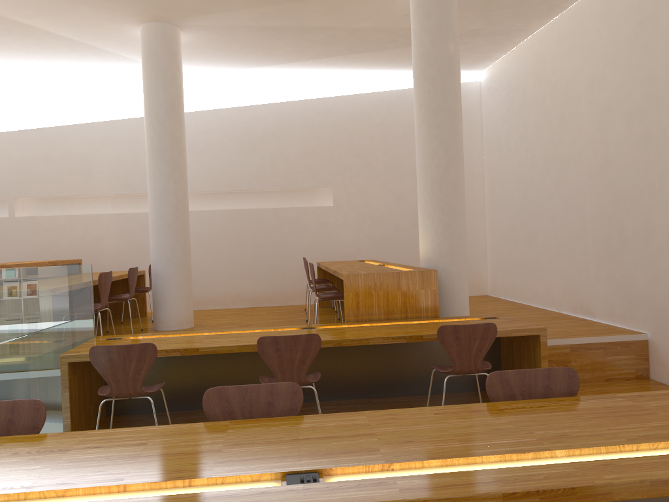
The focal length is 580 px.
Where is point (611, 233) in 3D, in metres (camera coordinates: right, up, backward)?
(2.53, 0.16, -5.29)

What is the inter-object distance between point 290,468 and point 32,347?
8.07 ft

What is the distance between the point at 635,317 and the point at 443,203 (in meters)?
1.92

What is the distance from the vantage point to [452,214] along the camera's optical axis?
510 centimetres

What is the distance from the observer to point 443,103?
200 inches

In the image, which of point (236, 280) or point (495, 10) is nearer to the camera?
point (495, 10)

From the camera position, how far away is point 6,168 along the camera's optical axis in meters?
7.79

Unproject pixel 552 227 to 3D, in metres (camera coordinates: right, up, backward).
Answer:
(2.42, 0.26, -6.43)

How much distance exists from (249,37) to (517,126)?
11.3 feet

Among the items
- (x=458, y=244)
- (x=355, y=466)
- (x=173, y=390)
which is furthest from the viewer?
(x=458, y=244)

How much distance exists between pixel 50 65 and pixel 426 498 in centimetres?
771

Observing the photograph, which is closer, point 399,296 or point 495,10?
point 399,296

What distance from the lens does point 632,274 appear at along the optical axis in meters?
5.02

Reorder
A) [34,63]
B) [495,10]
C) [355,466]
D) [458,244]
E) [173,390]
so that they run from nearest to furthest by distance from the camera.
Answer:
[355,466] → [173,390] → [458,244] → [495,10] → [34,63]

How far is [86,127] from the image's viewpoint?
7.89 metres

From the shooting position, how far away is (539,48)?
21.5 ft

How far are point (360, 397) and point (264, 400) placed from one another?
94.3 inches

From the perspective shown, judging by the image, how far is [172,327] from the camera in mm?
6172

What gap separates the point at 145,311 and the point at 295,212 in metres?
2.41

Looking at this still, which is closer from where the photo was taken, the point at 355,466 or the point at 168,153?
the point at 355,466

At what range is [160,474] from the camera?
1638 millimetres

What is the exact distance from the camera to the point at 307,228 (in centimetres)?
820

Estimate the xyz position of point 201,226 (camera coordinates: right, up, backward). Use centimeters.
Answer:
(-185, 34, -806)
